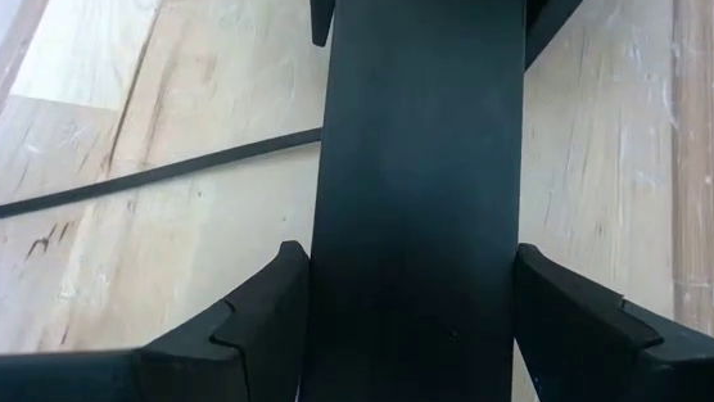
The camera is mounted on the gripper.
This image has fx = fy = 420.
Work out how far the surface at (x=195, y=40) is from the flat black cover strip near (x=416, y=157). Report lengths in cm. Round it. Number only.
11

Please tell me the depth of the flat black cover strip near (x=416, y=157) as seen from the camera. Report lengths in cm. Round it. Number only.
9

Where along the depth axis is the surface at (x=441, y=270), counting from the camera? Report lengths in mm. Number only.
92

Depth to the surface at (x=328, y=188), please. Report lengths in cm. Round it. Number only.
10

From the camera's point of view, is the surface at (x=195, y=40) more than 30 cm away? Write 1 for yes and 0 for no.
0

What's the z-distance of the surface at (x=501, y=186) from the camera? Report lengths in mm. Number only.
93

